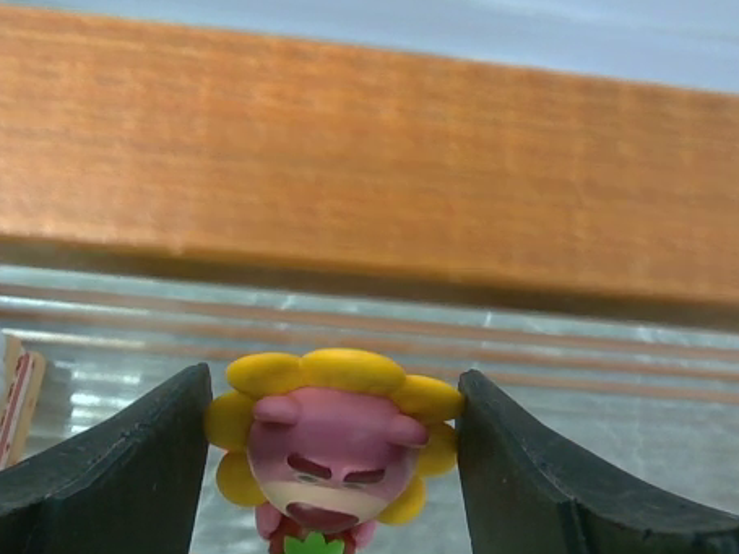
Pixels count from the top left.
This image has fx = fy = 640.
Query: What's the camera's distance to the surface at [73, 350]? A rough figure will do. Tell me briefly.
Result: Somewhere near 0.33 metres.
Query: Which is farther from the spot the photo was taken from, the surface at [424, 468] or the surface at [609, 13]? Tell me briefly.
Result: The surface at [609, 13] is further away.
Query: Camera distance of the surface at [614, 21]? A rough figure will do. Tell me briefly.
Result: Looks like 0.39 metres.
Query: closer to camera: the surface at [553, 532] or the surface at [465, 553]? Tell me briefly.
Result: Going with the surface at [553, 532].
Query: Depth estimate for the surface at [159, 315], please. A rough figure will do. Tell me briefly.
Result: Approximately 0.34 metres.
